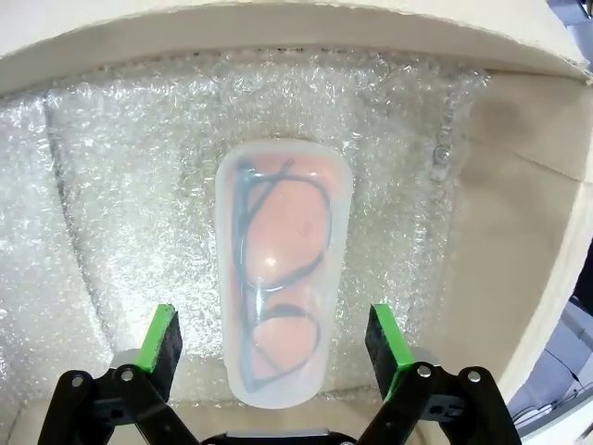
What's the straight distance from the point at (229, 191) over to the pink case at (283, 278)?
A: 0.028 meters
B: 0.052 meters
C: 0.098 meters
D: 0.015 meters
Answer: B
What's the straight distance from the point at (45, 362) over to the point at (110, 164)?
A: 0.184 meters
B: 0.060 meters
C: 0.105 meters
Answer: A
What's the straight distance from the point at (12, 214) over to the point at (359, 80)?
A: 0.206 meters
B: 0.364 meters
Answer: A
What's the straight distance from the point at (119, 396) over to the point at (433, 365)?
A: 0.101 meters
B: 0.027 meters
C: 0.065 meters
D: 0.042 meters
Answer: A
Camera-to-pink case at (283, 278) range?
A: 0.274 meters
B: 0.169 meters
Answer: B
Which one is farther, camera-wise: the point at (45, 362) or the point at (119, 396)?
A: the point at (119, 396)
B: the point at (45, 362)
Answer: B
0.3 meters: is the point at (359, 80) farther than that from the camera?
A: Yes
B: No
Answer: B
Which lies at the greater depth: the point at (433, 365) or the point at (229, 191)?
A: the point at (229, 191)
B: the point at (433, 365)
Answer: A
